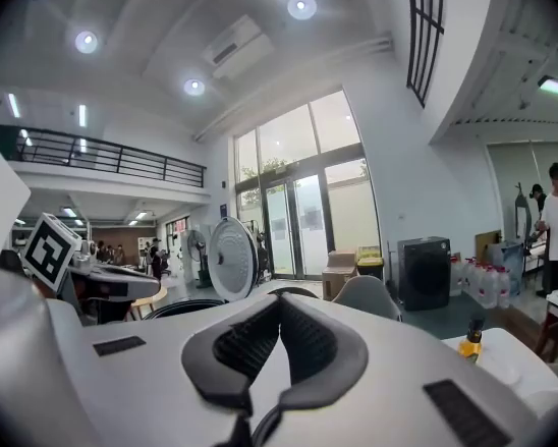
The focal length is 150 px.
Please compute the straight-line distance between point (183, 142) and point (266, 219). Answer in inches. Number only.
165

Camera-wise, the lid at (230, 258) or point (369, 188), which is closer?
lid at (230, 258)

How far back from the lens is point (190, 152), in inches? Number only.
195

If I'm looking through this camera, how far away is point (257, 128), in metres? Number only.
4.67

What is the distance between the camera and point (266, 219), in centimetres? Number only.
451

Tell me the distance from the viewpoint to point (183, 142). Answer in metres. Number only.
4.69

